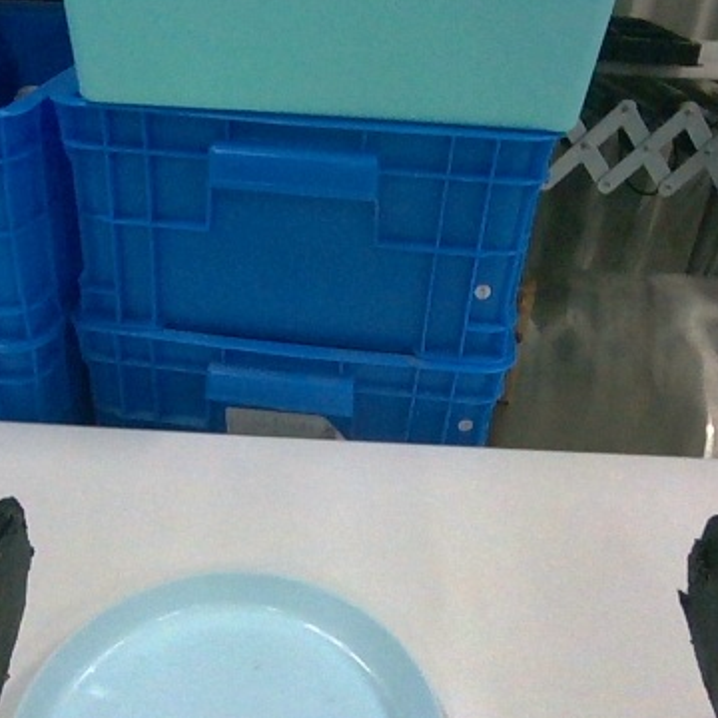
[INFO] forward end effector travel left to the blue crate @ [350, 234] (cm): 41.1
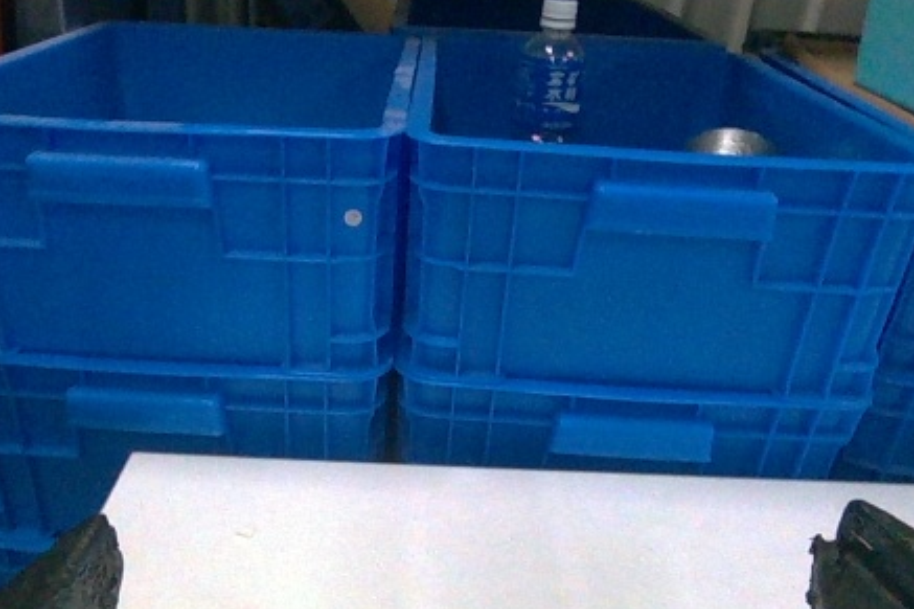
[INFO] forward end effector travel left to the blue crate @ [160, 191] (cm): 38.1
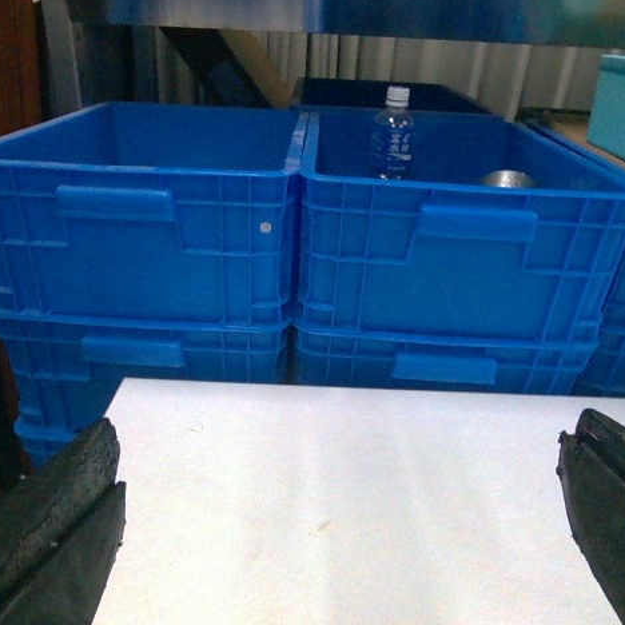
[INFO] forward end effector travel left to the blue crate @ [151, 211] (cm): 37.8
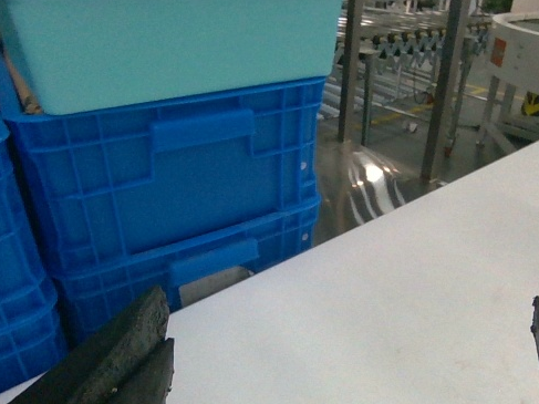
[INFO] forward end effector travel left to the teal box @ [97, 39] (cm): 29.5
